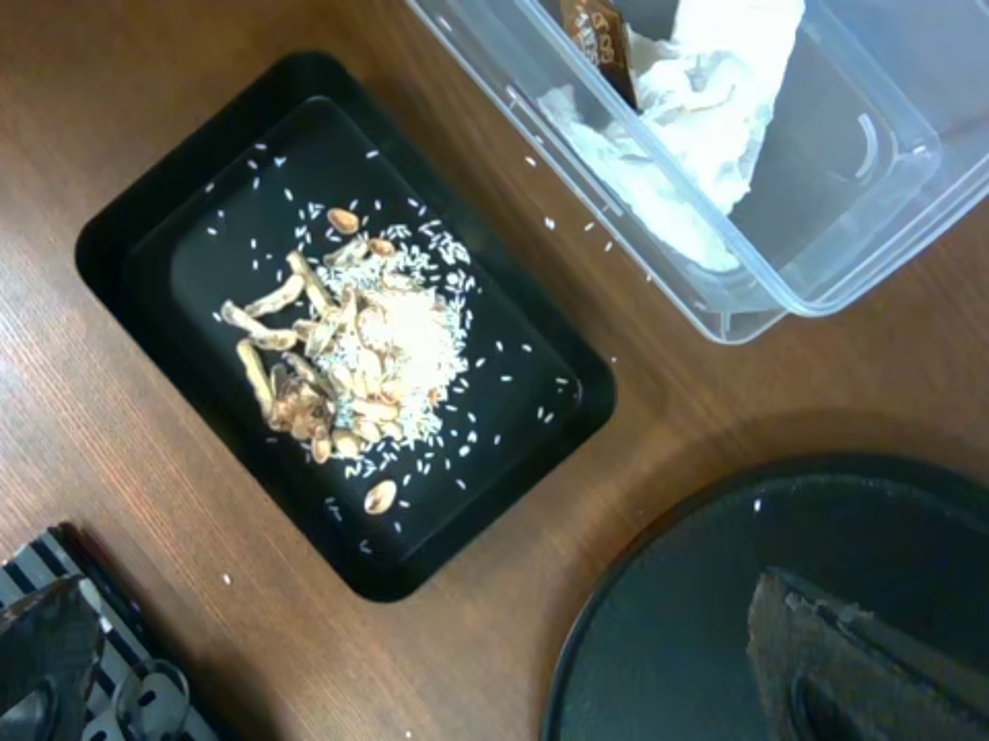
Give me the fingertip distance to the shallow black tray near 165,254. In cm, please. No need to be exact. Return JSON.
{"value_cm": 37}
